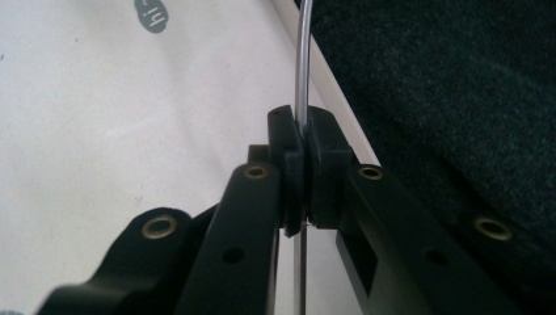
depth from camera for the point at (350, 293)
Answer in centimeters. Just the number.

16.0

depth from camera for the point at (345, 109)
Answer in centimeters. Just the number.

17.1

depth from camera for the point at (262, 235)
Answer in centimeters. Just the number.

6.0

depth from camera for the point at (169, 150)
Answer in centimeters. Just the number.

16.9

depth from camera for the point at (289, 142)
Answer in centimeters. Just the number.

9.2

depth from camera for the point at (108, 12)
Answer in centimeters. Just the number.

18.2

